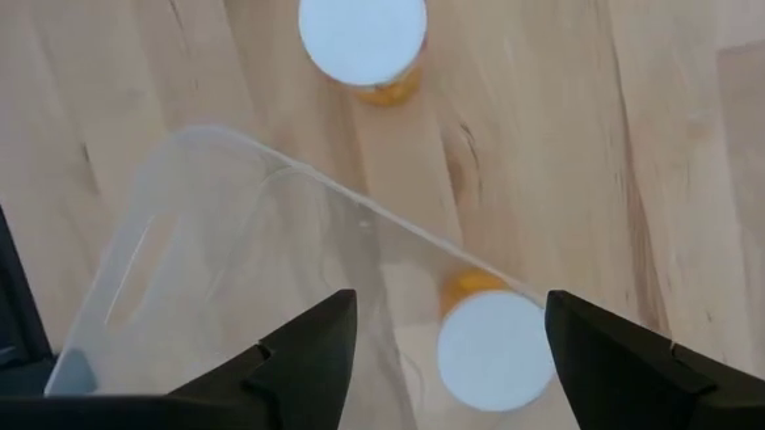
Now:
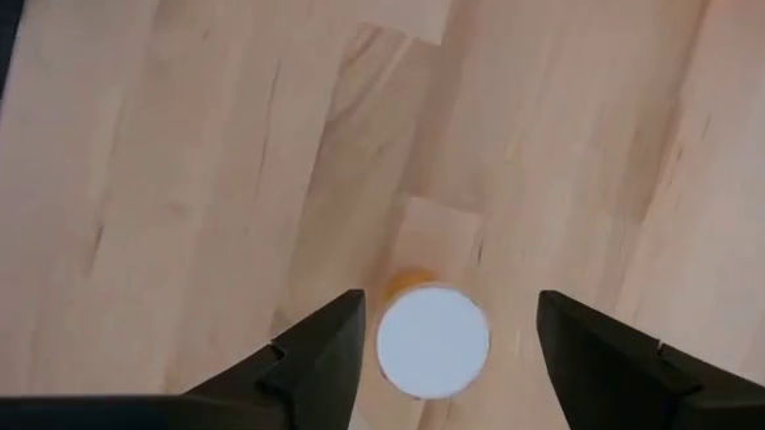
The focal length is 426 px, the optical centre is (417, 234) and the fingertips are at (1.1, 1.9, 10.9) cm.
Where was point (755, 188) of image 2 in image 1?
out of view
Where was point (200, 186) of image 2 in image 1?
[139, 68]
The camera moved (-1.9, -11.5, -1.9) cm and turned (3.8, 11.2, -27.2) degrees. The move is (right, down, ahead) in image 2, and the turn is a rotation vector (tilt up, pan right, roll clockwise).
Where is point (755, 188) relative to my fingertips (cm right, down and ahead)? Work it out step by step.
Match in image 1: out of view, so can't triangulate
Estimated depth ~ 24.8 cm
Right of the camera ~ 19.9 cm
Down from the camera ~ -2.8 cm
Offset = (right, down, depth) - fingertips = (19.9, -2.8, 24.8) - (1.1, 1.9, 10.9) = (18.8, -4.7, 13.9) cm
If I closed now, would that point be between the fingertips? no
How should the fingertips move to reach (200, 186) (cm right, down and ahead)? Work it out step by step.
Match in image 1: (139, 68)
Lens distortion: small
With the camera's turn undone = (139, 68) rotated by (-3.8, -11.2, 27.2) degrees = (138, -60)
Parallax in y = -60 - 186 = -246 px
Pixels from centre = -60 - 234 = -294 px
Depth = (focal length * move down - pixels from centre * move ahead) / parallax = (426 * (-11.5) - (-294) * (-1.9)) / (-246) = (-4899 - 558.6) / (-246) = -5457.6 / (-246) = 22.2 cm
Right of the camera = (x - centre x) * depth / focal length = (200 - 417) * 22.2 / 426 = -11.3 cm
Down from the camera = (y - centre y) * depth / focal length = (186 - 234) * 22.2 / 426 = -2.5 cm
Offset = (right, down, depth) - fingertips = (-11.3, -2.5, 22.2) - (1.1, 1.9, 10.9) = (-12.4, -4.4, 11.3) cm
If I closed now, would that point be between the fingertips? no
